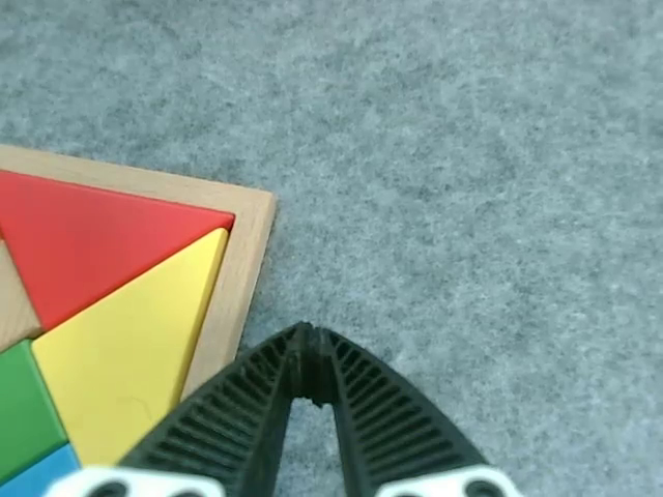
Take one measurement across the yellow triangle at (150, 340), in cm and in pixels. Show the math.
Real span ≈ 3.8 cm
Edges: (118, 289), (181, 391)
Apparent span = √((181 − 118)² + (391 − 289)²) = 120 px
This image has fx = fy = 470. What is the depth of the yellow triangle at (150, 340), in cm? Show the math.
Depth = focal length × real span ÷ apparent span = 470 × 3.8 ÷ 120 = 14.9 cm
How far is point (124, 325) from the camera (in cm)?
14.2
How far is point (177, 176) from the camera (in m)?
0.16
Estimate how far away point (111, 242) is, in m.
0.15
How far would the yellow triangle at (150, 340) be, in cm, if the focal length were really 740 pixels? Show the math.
Depth = focal length × real span ÷ apparent span = 740 × 3.8 ÷ 120 = 23.4 cm
